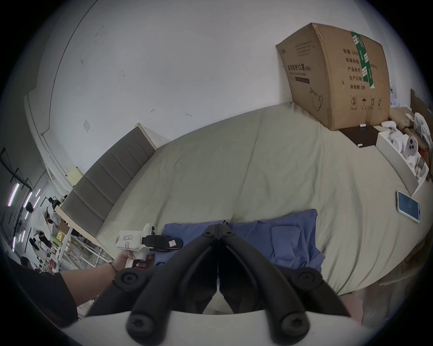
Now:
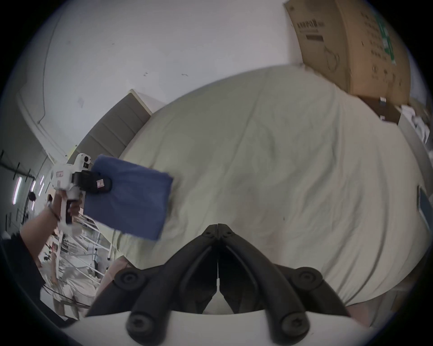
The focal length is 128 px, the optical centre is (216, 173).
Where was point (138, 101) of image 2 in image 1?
[144, 135]
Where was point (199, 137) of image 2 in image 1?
[209, 178]
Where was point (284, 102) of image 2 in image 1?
[276, 147]
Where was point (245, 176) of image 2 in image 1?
[249, 210]
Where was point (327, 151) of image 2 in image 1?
[308, 186]
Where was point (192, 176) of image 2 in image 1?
[207, 211]
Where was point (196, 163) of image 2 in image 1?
[209, 201]
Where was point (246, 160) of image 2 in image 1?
[248, 198]
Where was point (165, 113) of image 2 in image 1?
[171, 150]
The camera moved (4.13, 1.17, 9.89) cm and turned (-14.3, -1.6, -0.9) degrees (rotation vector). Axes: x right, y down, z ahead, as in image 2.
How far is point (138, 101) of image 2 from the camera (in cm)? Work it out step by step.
Match in image 1: (144, 135)
Lens distortion: too large to triangulate
Depth ≈ 104.0 cm
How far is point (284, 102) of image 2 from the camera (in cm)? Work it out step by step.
Match in image 1: (276, 147)
Lens distortion: too large to triangulate
Depth ≈ 34.1 cm
